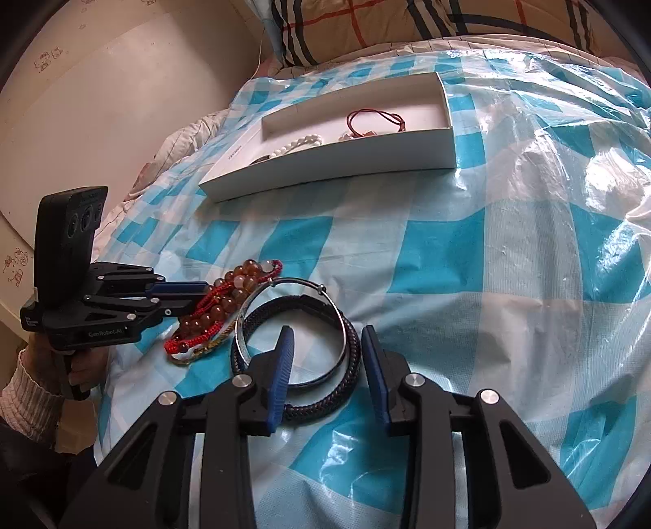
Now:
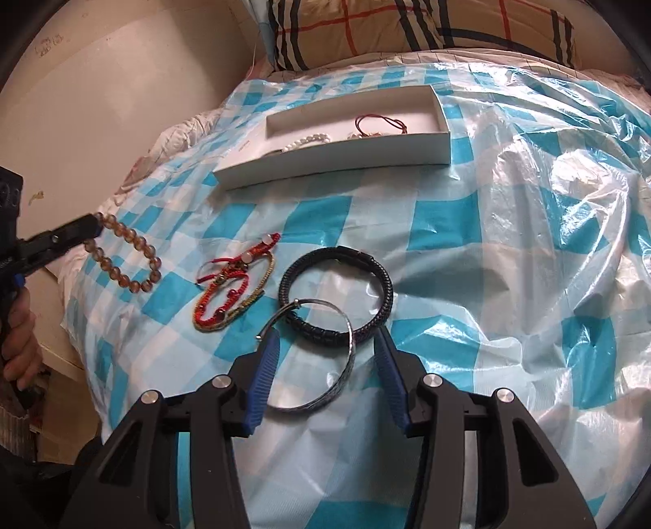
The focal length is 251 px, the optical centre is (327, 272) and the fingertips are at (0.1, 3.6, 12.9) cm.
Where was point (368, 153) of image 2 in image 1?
[359, 157]
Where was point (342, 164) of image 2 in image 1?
[331, 172]
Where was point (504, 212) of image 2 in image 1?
[520, 243]
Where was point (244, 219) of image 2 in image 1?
[226, 240]
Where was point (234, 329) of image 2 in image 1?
[196, 368]
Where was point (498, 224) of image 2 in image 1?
[508, 263]
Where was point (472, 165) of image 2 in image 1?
[483, 170]
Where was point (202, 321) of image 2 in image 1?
[173, 354]
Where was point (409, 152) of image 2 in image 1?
[405, 155]
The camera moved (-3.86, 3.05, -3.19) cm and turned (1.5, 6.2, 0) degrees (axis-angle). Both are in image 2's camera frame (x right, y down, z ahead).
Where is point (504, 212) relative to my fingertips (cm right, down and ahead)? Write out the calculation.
In image 1: (520, 243)
Lens distortion: too large to triangulate
Depth ≈ 14.0 cm
Right of the camera ≈ 12.5 cm
Down from the camera ≈ -4.3 cm
Offset = (right, down, depth) − fingertips = (12.5, -4.3, 14.0) − (0.1, 3.6, 12.9) = (12.4, -7.9, 1.1) cm
Would the fingertips close on that exact spot? no
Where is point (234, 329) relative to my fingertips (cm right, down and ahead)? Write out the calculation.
In image 1: (196, 368)
Lens distortion: too large to triangulate
Depth ≈ 16.8 cm
Right of the camera ≈ -6.6 cm
Down from the camera ≈ 4.1 cm
Offset = (right, down, depth) − fingertips = (-6.6, 4.1, 16.8) − (0.1, 3.6, 12.9) = (-6.7, 0.5, 3.9) cm
Would the fingertips close on that exact spot? no
